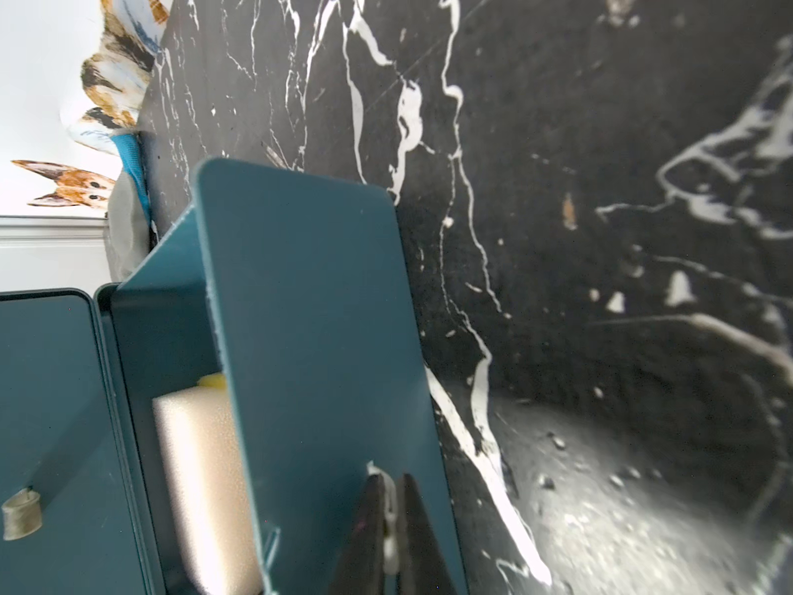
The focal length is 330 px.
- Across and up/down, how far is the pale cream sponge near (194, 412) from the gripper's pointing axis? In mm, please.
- The gripper should go 107mm left and 40mm down.
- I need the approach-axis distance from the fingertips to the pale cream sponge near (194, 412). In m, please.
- That'd be 0.071m.
